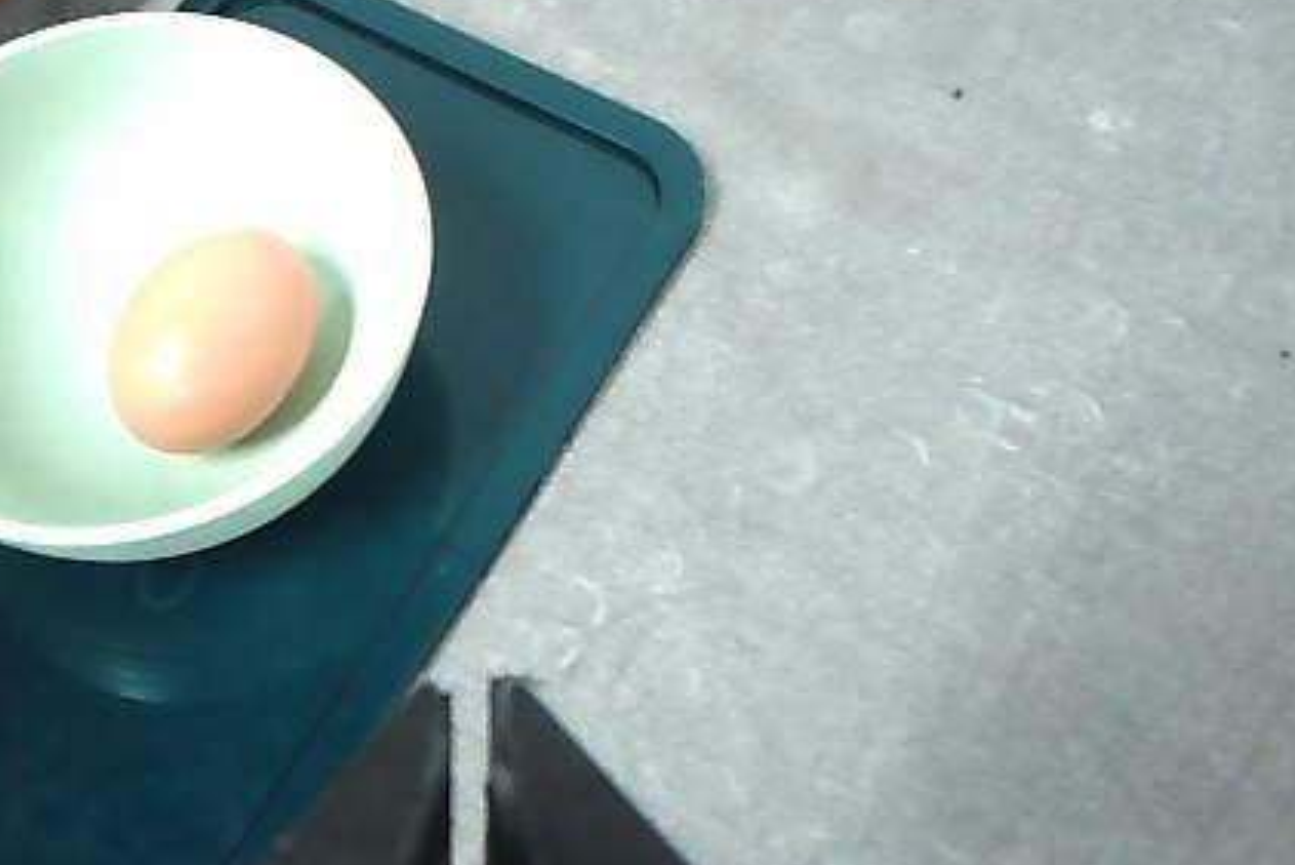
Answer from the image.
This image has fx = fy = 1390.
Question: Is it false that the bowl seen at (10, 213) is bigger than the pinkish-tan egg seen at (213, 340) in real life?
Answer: no

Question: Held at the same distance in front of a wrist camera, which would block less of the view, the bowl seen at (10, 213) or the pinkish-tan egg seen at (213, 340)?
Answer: the pinkish-tan egg

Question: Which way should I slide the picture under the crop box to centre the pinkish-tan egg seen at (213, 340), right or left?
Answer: right

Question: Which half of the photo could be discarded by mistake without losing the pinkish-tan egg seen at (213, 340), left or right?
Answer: right

